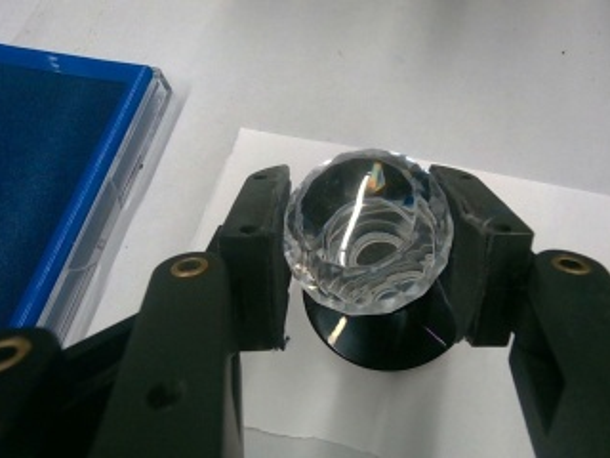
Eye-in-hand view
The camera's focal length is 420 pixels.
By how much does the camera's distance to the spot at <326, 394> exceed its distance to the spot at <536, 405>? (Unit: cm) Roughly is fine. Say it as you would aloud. seven centimetres
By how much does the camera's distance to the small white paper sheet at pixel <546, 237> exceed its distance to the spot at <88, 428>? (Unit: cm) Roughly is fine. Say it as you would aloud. seven centimetres
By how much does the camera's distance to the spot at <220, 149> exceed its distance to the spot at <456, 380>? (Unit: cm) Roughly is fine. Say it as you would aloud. four centimetres
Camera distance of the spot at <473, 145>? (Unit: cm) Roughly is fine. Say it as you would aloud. fifteen centimetres
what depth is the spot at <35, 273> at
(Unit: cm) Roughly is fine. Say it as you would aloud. fourteen centimetres
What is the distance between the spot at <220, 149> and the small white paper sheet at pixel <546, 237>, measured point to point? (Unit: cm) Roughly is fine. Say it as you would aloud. thirteen centimetres
